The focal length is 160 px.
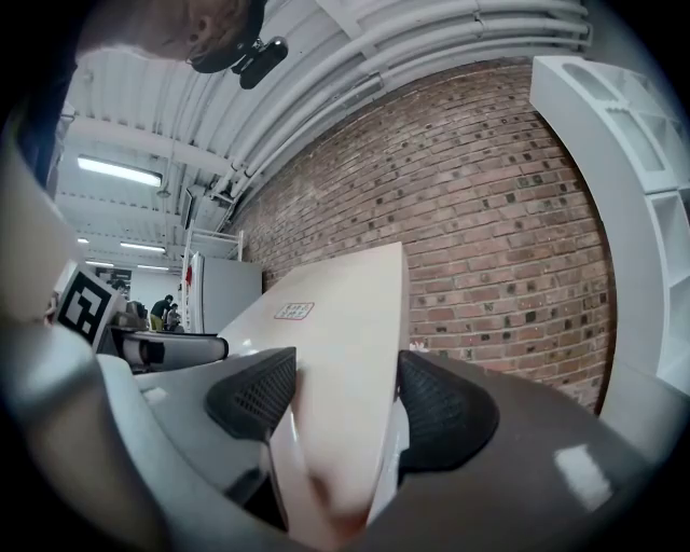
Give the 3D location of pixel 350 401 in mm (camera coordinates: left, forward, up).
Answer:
(-2, 72, -68)

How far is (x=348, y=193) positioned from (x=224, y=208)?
2271mm

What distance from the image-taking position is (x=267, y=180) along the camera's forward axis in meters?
1.682

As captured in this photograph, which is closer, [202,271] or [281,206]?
[202,271]

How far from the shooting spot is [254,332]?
0.441 feet

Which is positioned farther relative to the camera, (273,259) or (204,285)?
(273,259)

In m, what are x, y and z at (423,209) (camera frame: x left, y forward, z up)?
(-0.348, 0.670, 0.281)

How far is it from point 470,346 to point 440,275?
313 millimetres

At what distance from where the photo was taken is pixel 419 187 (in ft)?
2.234

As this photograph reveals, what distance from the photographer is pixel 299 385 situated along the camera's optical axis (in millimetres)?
88

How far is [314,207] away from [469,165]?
37.84 inches

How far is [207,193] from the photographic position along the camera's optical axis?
181.1 cm

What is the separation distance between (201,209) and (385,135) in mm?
2847

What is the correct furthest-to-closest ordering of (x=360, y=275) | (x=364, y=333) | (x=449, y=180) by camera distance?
(x=449, y=180)
(x=360, y=275)
(x=364, y=333)

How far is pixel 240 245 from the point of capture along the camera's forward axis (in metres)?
1.698

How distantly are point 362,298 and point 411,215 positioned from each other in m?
0.705

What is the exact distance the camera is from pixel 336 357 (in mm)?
96

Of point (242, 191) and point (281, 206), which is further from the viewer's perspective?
point (242, 191)

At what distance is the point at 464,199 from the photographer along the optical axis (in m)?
0.565

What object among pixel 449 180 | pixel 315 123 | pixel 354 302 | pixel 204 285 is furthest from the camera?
pixel 315 123

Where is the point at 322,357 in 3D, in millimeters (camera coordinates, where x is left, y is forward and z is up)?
(16, 99, -57)

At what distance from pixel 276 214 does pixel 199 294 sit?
952 mm

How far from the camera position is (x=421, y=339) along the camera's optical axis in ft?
2.071
